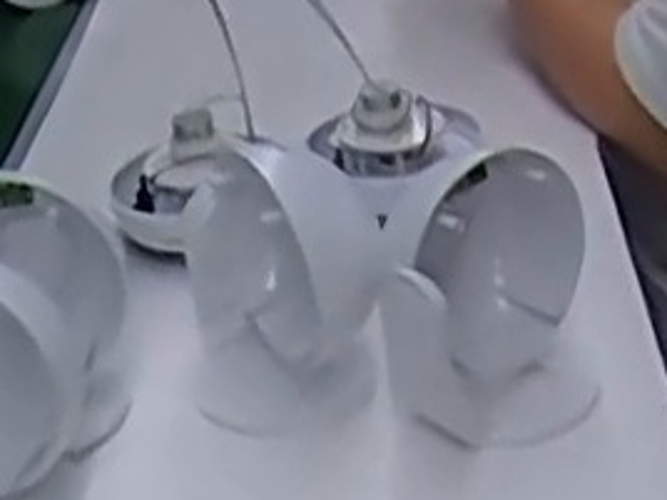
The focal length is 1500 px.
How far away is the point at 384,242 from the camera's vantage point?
0.689m

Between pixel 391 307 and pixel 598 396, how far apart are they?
0.119 metres

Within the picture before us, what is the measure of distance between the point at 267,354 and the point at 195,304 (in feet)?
0.183

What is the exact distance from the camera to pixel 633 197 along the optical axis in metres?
1.037

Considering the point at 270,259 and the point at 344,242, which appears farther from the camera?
the point at 270,259

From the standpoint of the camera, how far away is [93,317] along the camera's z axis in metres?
0.751

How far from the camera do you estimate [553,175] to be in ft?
2.258

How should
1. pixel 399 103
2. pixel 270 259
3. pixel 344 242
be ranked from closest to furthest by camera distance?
pixel 344 242
pixel 270 259
pixel 399 103

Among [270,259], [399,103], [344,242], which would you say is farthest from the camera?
[399,103]

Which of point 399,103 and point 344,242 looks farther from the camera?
point 399,103

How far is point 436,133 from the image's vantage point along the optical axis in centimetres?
91.0

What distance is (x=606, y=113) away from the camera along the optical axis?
3.438ft

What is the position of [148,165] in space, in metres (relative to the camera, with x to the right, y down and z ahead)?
(-0.108, -0.049, 0.890)

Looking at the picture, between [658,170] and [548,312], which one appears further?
[658,170]

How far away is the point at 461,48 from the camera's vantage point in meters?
1.150

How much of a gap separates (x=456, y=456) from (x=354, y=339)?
7.4cm

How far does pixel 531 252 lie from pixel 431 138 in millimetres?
215

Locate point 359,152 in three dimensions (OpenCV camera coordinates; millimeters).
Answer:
(16, -57, 889)

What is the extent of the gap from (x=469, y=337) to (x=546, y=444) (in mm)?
65

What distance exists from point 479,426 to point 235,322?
143mm

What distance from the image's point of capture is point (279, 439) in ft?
2.342

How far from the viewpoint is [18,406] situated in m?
0.700

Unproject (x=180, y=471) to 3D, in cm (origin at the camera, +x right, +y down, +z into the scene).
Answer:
(-7.1, 10.3, 71.0)
